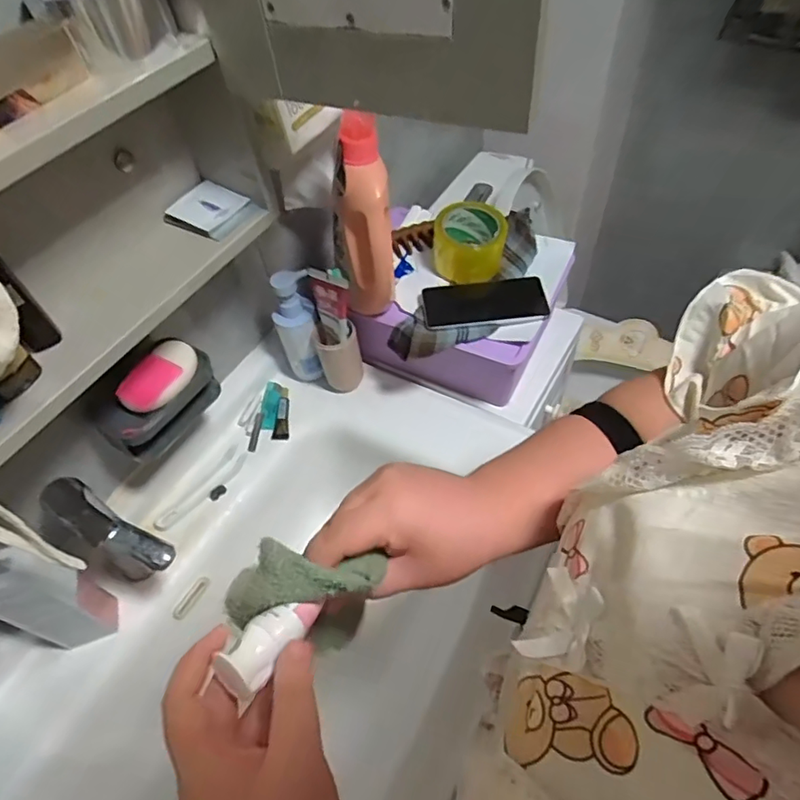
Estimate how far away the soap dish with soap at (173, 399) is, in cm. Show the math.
Edges: (205, 352), (116, 448)
Physical size across the view ≈ 14.7 cm
Size in the image = √((205 − 116)² + (448 − 352)²) = 131 px
Focal length ≈ 540 px
Depth = focal length × physical size / size in the image = 540 × 14.7 / 131 = 60.6 cm
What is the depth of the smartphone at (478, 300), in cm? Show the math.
Edges: (423, 310), (546, 297)
Physical size across the view ≈ 16.4 cm
Size in the image = √((546 − 423)² + (310 − 297)²) = 124 px
Depth = focal length × physical size / size in the image = 540 × 16.4 / 124 = 71.4 cm
